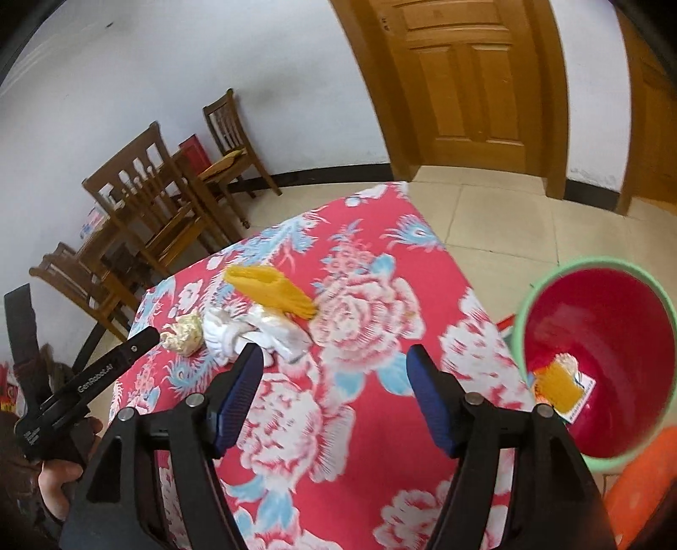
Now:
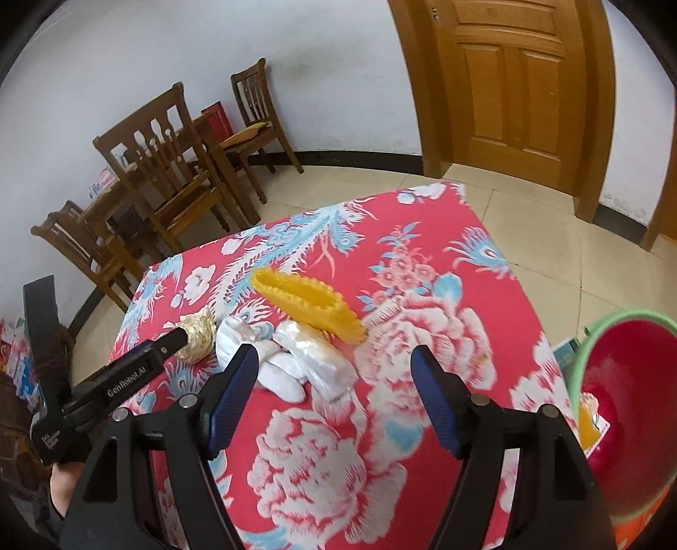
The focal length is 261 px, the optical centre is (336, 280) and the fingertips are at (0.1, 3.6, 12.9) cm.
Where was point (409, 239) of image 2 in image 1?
[353, 234]
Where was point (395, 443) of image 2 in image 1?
[343, 389]
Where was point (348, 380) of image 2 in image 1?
[304, 344]
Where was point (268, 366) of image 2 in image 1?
[242, 340]
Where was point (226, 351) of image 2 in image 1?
[210, 333]
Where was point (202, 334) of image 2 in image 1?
[194, 330]
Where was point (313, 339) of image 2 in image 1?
[275, 315]
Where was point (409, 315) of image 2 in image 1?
[350, 291]
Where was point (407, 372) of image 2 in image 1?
[349, 332]
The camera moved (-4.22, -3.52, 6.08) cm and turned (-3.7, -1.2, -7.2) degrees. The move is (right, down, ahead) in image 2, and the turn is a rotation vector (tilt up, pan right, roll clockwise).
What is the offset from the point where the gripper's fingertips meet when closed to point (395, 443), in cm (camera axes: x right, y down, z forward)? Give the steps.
In image 1: (343, 389)
Lens distortion: too large to triangulate
Depth: about 15.4 cm
Right of the camera: about 4.2 cm
Down from the camera: about 11.5 cm
From the fingertips = (right, down, depth) - fingertips = (4.2, 11.5, 15.4) - (0.1, 3.6, 12.9) = (4.1, 7.9, 2.5) cm
Between the fingers? no
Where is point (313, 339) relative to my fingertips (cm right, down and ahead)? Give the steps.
In image 1: (275, 315)
Lens distortion: small
Without the rotation = (275, 315) rotated by (3.7, 1.2, 7.2) degrees = (278, 290)
Shift in y = 290 - 339 = -49 px
Pixels from centre = 290 - 280 = 10 px
Depth = (focal length * move down - pixels from centre * move ahead) / shift = (261 * (-3.52) - 10 * 6.08) / (-49) = (-918.72 - 60.8) / (-49) = -979.52 / (-49) = 20.0 cm
Right of the camera = (x - centre x) * depth / focal length = (313 - 336) * 20.0 / 261 = -1.8 cm
Down from the camera = (y - centre y) * depth / focal length = (339 - 280) * 20.0 / 261 = 4.5 cm
From the fingertips = (right, down, depth) - fingertips = (-1.8, 4.5, 20.0) - (0.1, 3.6, 12.9) = (-1.9, 0.9, 7.1) cm
Between the fingers? no
